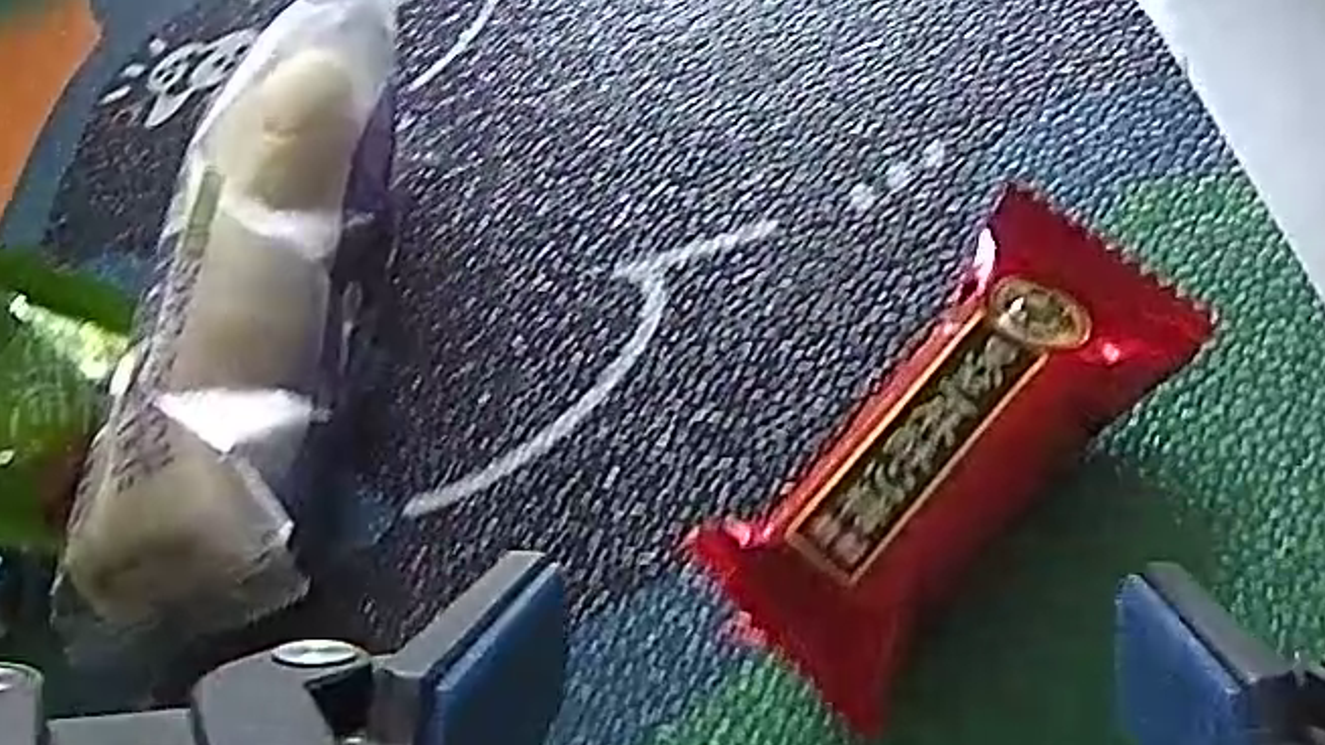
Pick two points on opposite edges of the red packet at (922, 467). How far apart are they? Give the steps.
Actual size ≈ 6.8 cm
Endpoints: (769, 648), (1110, 245)
Apparent size = √((1110 - 769)² + (648 - 245)²) = 528 px
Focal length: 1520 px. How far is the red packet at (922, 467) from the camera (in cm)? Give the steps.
Distance from the camera = focal length · actual size / apparent size = 1520 · 6.8 / 528 = 19.6 cm
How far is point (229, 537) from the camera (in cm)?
20.9
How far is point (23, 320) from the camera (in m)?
0.252
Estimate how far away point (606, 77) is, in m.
0.283
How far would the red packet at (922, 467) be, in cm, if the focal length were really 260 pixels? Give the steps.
Distance from the camera = focal length · actual size / apparent size = 260 · 6.8 / 528 = 3.3 cm
